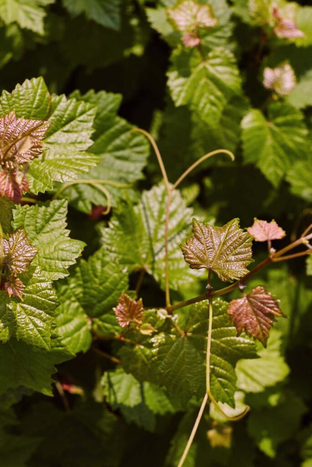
what is distance between pixel (281, 156) and the green leaf at (110, 155)
Give it in meters. Answer in a sentence.
Measured point to point, pixel (281, 156) and the green leaf at (110, 155) are 0.162 meters apart.
What's the range from the camera to the green leaf at (110, 155), in meters? Answer in a sentence.
The estimated depth of the green leaf at (110, 155) from the camera is 0.578 meters.
How distant is pixel (57, 42) from pixel (275, 153), in meters? Answer in a sentence.
A straight line from pixel (275, 153) to pixel (57, 42) would be 0.238 meters long.
What is the depth value of pixel (281, 156), in meters? Answer in a sentence.
The camera sees pixel (281, 156) at a depth of 0.639 meters.
Camera-to-pixel (256, 7) range, in meters? Answer in a sentence.
Pixel (256, 7) appears at a camera distance of 0.660 meters.
How far is pixel (275, 153) from me, looking through this camera, in meters? Answer in a sentence.
Relative to the camera, pixel (275, 153) sits at a depth of 0.640 meters.
Camera distance of pixel (57, 42), in meters? Answer in a sentence.
The range from the camera to pixel (57, 42) is 0.687 meters.
